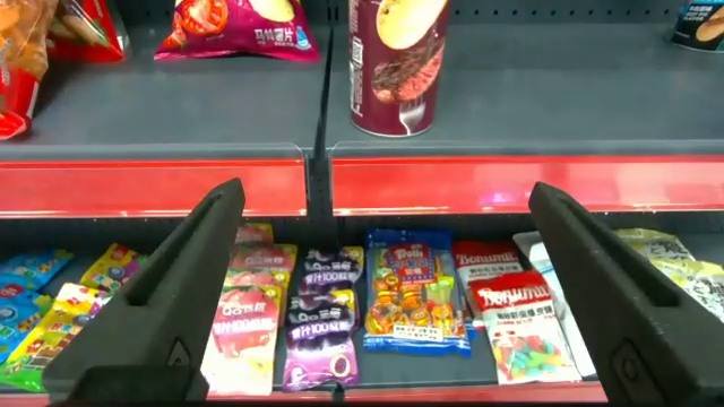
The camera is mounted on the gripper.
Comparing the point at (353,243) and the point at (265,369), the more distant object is the point at (353,243).
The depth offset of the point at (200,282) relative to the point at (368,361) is -46.1cm.
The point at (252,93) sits 31.8cm from the camera.
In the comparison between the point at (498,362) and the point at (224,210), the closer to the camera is the point at (224,210).
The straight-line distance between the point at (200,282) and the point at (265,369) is 50.5cm.
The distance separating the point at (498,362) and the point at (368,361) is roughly 19.5cm.
